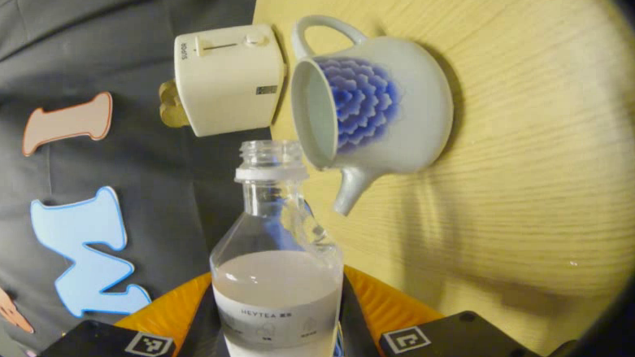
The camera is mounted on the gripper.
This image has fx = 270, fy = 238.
From where the camera is, is the toaster near (226, 76) the more distant one compared to the surface at (72, 280)?
[A] No
[B] Yes

[A] No

Length of the straight line joining the surface at (114, 280) and the surface at (485, 184)?
[A] 102.1 centimetres
[B] 66.0 centimetres

[B] 66.0 centimetres

how far away is the surface at (260, 265) from the camera in this shot
[A] 9.9 centimetres
[B] 18.4 centimetres

[A] 9.9 centimetres

Depth reading at the surface at (114, 280)?
[A] 28.7 centimetres
[B] 40.6 centimetres

[B] 40.6 centimetres

Answer this for the image: the surface at (477, 73) closer to the camera than the surface at (206, 202)?
[A] Yes
[B] No

[A] Yes

